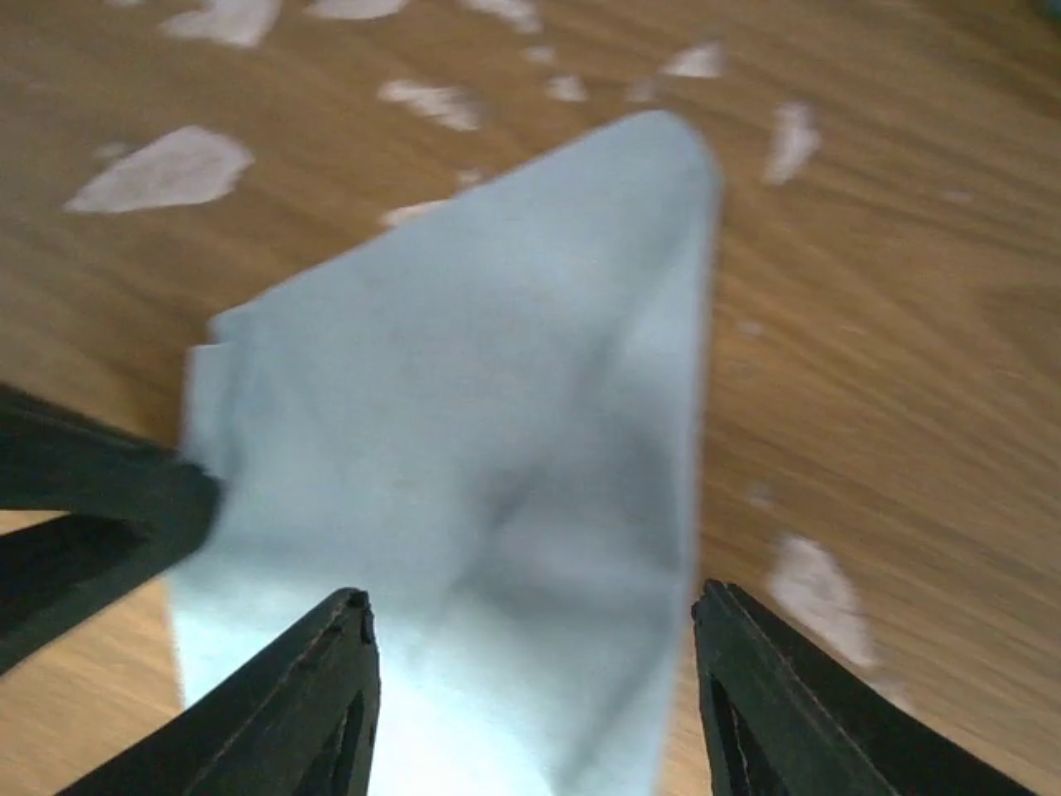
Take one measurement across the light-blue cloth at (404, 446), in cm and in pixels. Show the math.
Physical span ≈ 10.1 cm
Edges: (185, 433), (695, 465)
Apparent span = √((695 − 185)² + (465 − 433)²) = 511 px
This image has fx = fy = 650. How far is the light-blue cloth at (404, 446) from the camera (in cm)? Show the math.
Distance = focal length × physical span / apparent span = 650 × 10.1 / 511 = 12.8 cm
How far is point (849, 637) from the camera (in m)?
0.12
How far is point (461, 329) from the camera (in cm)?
12.7
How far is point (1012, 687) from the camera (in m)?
0.12
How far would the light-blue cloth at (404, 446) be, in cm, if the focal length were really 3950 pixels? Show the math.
Distance = focal length × physical span / apparent span = 3950 × 10.1 / 511 = 78.1 cm
